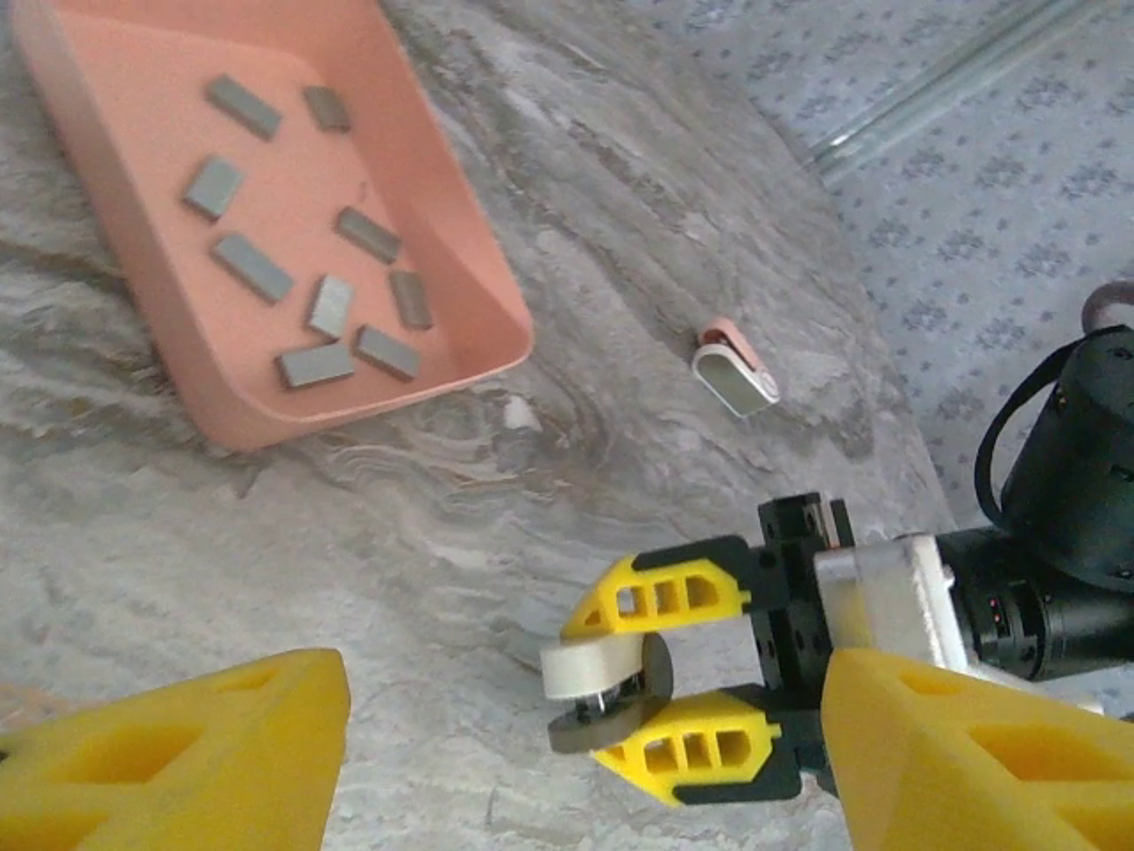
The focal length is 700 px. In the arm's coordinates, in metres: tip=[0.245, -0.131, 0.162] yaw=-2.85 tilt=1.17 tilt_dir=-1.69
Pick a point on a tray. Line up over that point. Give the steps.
Tray: at (479, 355)
Where the gripper would land: (206, 774)
Error right in the picture ≈ 0.061 m
Error up in the picture ≈ 0.164 m
Picture right, in the arm's axes = (cos(yaw), sin(yaw)) = (cos(-2.85), sin(-2.85)) = (-0.958, -0.287)
Picture up, in the arm's axes = (-sin(yaw), cos(yaw)) = (0.287, -0.958)
Move = error right · picture right + error up · picture up = 0.061 · (-0.958, -0.287) + 0.164 · (0.287, -0.958) = (-0.011, -0.175) m
New position = tip + move = (0.245, -0.131) + (-0.011, -0.175) = (0.234, -0.306) m
Distance to move = √((-0.011)² + (-0.175)²) = 0.175 m
Lined up before moving (within 0.02 m)? 0.175 ≥ 0.02, so no
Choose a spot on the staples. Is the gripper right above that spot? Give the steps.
Staples: at (250, 266)
Where the gripper would land: (206, 774)
Error right in the picture ≈ -0.033 m, after correcting for the viewing angle (in raw pixels, the point is right of the landing spot)
Error up in the picture ≈ 0.158 m
Picture right, in the arm's axes = (cos(yaw), sin(yaw)) = (cos(-2.85), sin(-2.85)) = (-0.958, -0.287)
Picture up, in the arm's axes = (-sin(yaw), cos(yaw)) = (0.287, -0.958)
Move = error right · picture right + error up · picture up = -0.033 · (-0.958, -0.287) + 0.158 · (0.287, -0.958) = (0.077, -0.142) m
New position = tip + move = (0.245, -0.131) + (0.077, -0.142) = (0.322, -0.273) m
Distance to move = √(0.077² + (-0.142)²) = 0.162 m
Lined up (within 0.02 m)? 0.162 ≥ 0.02, so no
